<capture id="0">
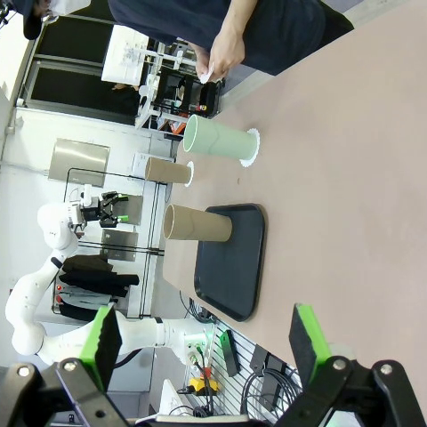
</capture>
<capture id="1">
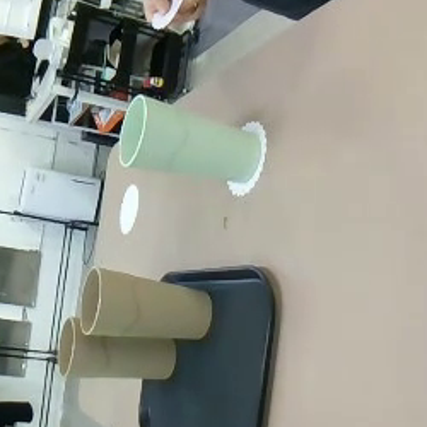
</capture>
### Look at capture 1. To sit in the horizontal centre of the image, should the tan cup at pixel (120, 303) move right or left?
right

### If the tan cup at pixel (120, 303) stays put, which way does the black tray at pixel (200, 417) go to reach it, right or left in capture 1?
left

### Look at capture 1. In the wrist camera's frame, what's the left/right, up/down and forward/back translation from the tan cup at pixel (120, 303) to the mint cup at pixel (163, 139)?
right 49 mm; up 185 mm; back 64 mm

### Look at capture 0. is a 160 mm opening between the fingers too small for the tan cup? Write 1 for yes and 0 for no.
0

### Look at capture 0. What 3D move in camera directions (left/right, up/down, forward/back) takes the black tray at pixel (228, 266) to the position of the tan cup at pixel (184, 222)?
left 109 mm; up 109 mm; back 48 mm

